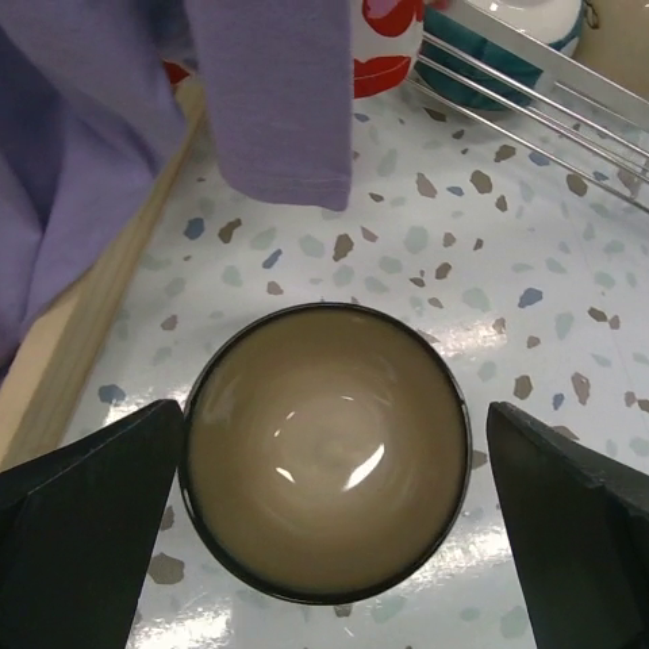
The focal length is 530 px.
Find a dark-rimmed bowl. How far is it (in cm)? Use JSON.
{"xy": [327, 446], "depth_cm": 26.4}
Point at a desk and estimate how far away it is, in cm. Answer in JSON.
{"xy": [571, 311], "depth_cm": 35.2}
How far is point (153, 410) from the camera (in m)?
0.131
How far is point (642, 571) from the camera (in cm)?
7.0
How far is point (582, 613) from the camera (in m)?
0.088
